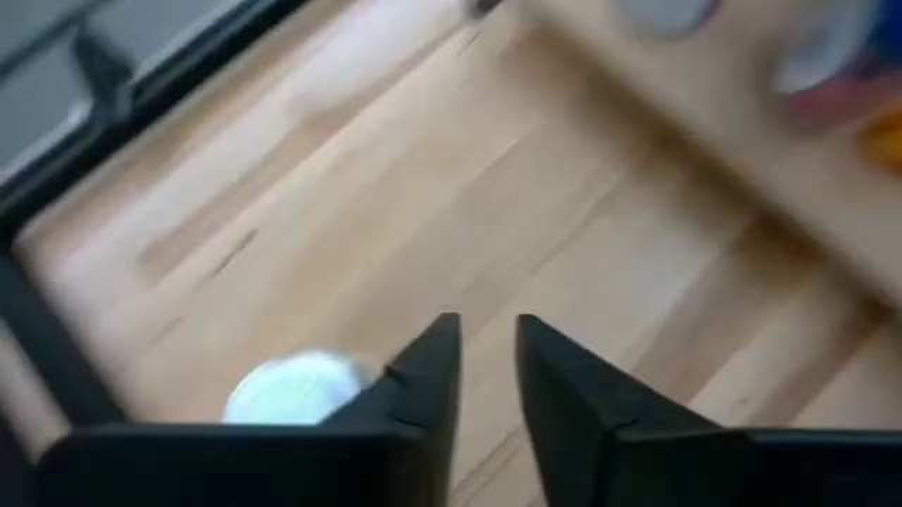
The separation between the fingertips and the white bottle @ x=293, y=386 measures 3.8 inches.
